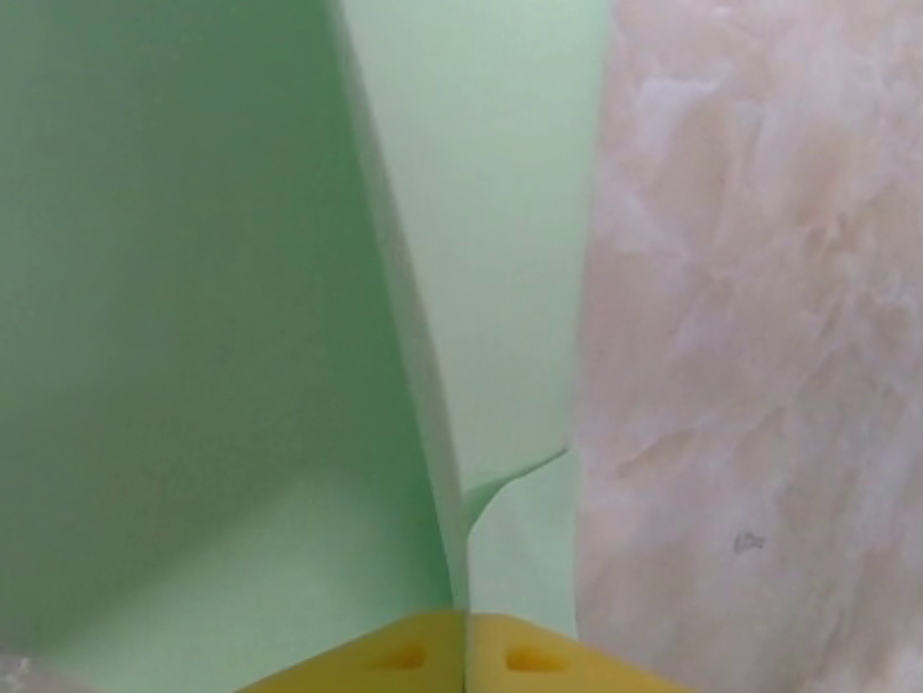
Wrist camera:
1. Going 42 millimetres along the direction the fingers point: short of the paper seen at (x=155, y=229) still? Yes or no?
No.
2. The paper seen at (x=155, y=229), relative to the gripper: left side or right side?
left
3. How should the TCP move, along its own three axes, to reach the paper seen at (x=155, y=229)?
32 millimetres to the left; 40 millimetres up; 19 millimetres forward.
